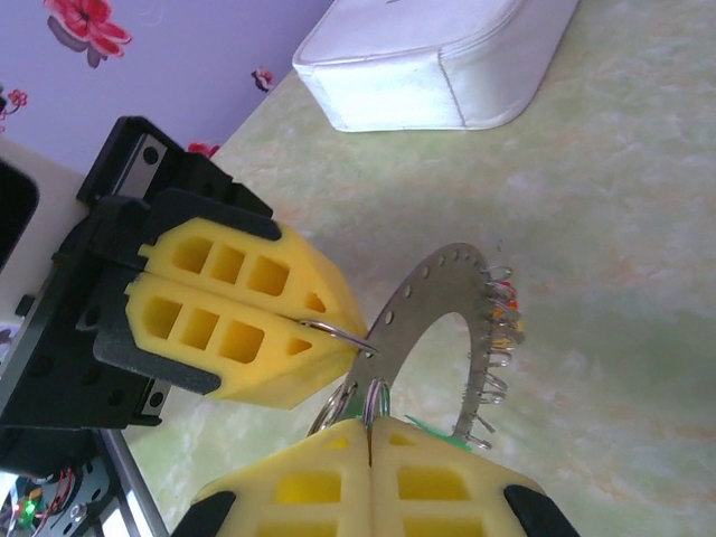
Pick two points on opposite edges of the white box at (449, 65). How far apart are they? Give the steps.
Actual size: about 26.1 cm
Edges: (294, 65), (547, 65)
Size in the image = 547 - 294 = 253 px
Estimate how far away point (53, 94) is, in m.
0.591
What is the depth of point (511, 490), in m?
0.062
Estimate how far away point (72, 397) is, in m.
0.130
